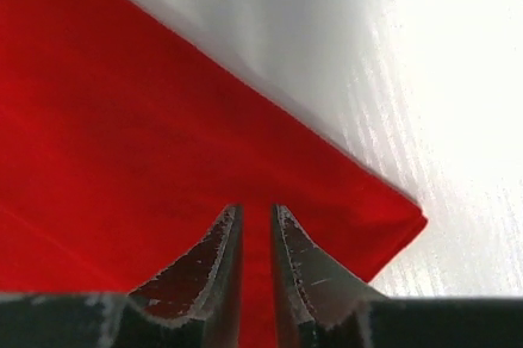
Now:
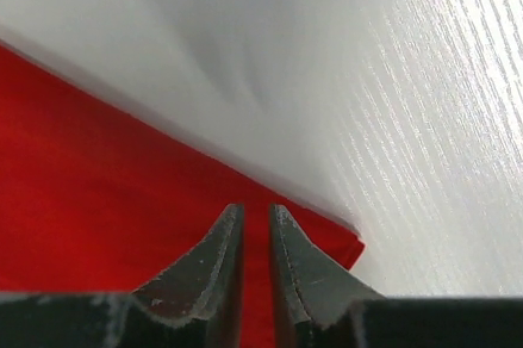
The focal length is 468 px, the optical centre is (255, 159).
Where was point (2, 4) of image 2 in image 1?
out of view
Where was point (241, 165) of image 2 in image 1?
[304, 119]
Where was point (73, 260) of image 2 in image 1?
[91, 202]
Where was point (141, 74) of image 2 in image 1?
[211, 3]
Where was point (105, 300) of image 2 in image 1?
on the gripper
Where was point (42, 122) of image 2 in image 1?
[85, 43]
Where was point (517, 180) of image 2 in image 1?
out of view
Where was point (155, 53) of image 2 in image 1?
out of view
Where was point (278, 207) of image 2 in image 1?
on the gripper
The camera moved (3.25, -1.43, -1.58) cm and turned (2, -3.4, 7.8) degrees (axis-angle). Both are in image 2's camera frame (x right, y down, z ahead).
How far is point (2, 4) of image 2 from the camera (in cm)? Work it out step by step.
In image 1: out of view, so can't triangulate
Depth ~ 19.2 cm
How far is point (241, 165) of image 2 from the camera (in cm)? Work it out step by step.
In image 1: (304, 119)
Lens distortion: small
Without the rotation = (304, 119) rotated by (-2, 3.4, -7.8) degrees = (327, 127)
Parallax in x = 327 - 241 = 86 px
Pixels from centre = 327 - 255 = 72 px
Depth = (focal length * move right - pixels from centre * move ahead) / parallax = (468 * 3.25 - 72 * (-1.58)) / 86 = (1521 - (-113.76)) / 86 = 1634.76 / 86 = 19.0 cm
